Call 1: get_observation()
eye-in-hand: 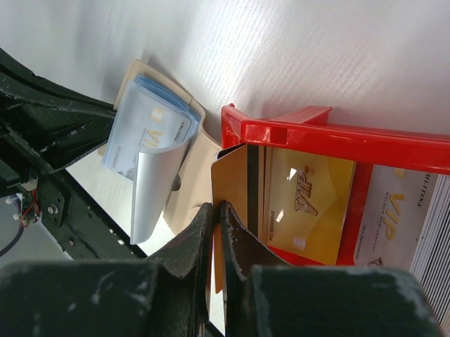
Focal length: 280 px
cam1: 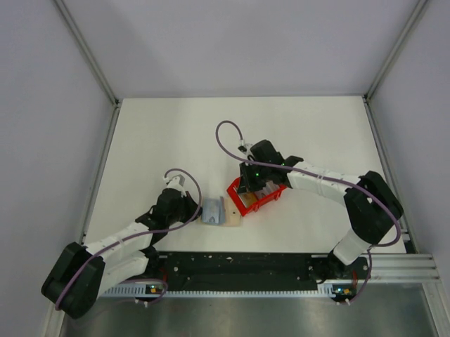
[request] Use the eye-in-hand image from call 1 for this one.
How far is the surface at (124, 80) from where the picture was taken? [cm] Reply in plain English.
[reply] Approximately 24.2 cm.
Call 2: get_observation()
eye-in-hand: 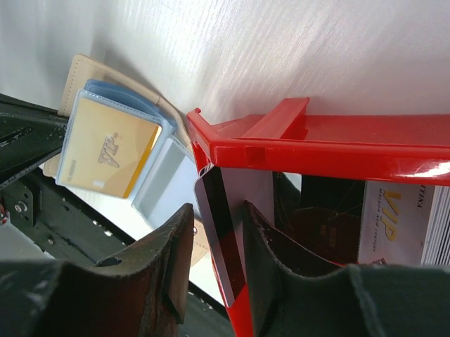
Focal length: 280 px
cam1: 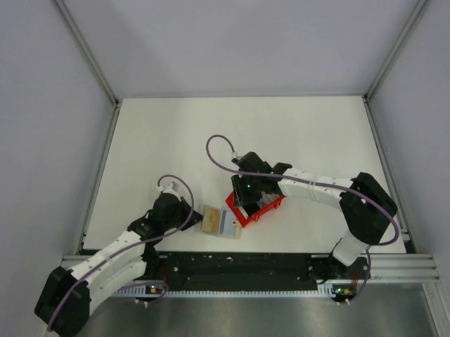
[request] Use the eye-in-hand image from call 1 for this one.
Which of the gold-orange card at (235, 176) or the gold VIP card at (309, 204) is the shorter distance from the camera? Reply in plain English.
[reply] It looks like the gold-orange card is nearer.
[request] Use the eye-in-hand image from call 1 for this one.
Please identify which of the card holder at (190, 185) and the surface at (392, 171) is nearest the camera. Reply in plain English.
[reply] The closer one is the surface at (392, 171).
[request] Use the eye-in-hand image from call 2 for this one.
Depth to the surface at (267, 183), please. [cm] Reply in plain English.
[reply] Its depth is about 17.2 cm.
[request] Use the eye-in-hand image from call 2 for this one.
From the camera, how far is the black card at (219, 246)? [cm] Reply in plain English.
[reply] Roughly 13.1 cm from the viewpoint.
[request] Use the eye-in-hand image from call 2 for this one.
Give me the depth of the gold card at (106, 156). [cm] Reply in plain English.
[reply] About 20.0 cm from the camera.
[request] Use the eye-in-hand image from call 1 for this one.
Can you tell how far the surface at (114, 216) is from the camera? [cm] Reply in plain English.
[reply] Close to 32.7 cm.
